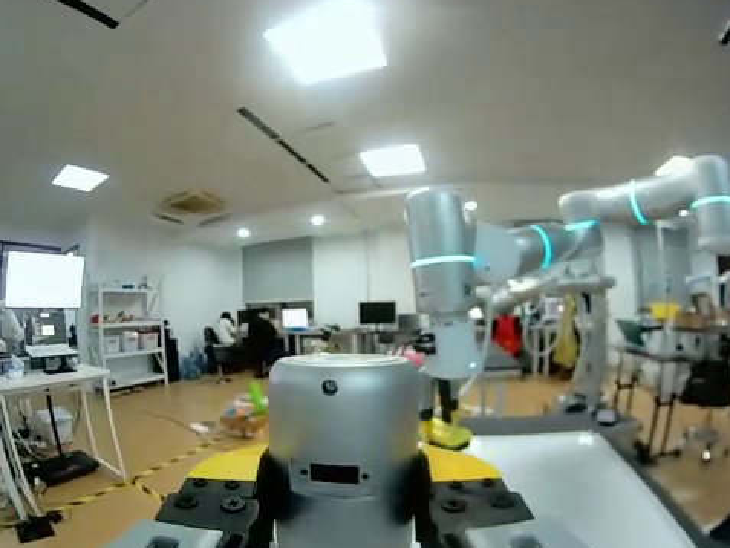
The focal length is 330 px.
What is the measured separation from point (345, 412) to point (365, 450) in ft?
0.04

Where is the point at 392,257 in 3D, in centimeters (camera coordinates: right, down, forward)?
(43.8, -25.8, 516.0)

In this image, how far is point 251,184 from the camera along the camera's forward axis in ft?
11.94

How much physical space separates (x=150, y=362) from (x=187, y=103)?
3914 millimetres

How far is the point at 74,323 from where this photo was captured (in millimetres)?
3747

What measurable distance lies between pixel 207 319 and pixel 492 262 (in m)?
5.57

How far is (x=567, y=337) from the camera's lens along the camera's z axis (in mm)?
3666

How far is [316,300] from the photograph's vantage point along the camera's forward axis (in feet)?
17.50

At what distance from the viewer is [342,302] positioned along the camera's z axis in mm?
5237

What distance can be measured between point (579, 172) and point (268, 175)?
3694 millimetres

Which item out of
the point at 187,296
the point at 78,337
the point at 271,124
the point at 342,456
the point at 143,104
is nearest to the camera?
the point at 342,456

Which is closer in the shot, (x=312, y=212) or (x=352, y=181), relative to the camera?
(x=352, y=181)

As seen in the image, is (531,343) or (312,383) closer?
(312,383)

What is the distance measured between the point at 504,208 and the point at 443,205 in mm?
4657

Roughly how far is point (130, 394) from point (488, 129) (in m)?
5.18

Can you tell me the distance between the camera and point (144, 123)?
203.8 centimetres

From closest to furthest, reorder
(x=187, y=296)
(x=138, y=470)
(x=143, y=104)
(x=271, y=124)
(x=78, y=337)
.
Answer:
(x=138, y=470)
(x=143, y=104)
(x=271, y=124)
(x=78, y=337)
(x=187, y=296)

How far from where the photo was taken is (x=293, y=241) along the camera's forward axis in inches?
219.95

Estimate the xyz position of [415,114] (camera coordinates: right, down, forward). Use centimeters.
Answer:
(43.3, -136.4, 249.6)

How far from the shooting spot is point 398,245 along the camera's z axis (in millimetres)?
5165

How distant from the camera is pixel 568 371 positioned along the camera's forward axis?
417.6cm

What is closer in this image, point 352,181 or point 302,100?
point 302,100

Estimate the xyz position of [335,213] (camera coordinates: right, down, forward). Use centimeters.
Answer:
(-42.1, -89.6, 472.3)
